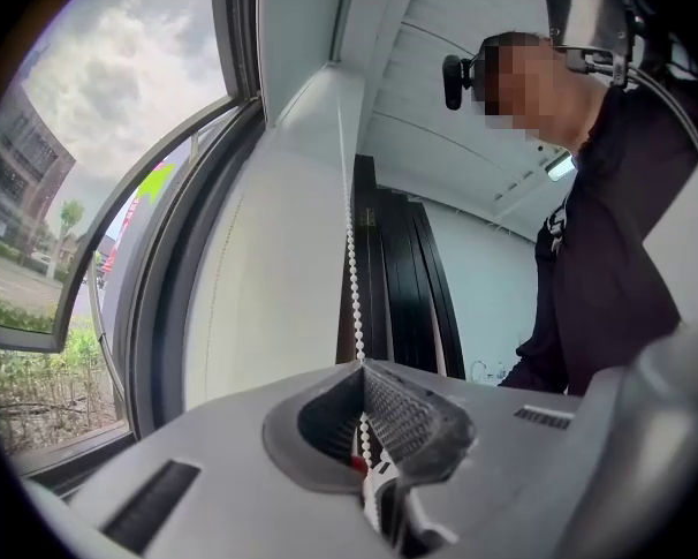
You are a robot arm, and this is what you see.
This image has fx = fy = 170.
more distant of the spot at pixel <206, 247> / the spot at pixel <478, 202>: the spot at pixel <478, 202>
depth at the spot at pixel <377, 152>: 1.4 metres
range offset the spot at pixel <463, 278> behind the spot at pixel <332, 148>: 1.2 metres
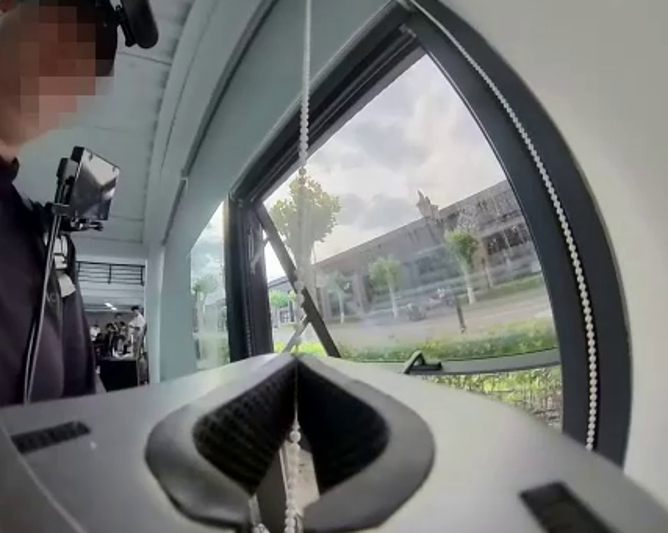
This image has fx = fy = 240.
more distant of the spot at pixel <369, 110> / the spot at pixel <224, 130>: the spot at pixel <224, 130>
depth at the spot at pixel <476, 210>: 0.5 metres
range offset the spot at pixel <235, 307> behind the spot at pixel <485, 211>: 0.3 metres
